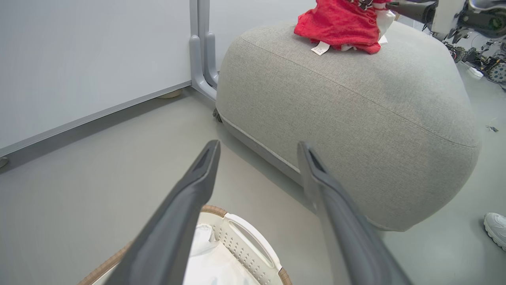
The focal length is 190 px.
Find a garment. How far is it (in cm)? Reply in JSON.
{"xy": [340, 23], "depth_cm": 35.2}
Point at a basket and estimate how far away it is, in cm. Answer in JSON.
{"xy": [259, 259], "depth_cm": 31.8}
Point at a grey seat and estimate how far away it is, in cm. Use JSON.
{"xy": [376, 107], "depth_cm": 32.5}
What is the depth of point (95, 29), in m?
0.44
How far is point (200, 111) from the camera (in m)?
0.75
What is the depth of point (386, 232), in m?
0.51
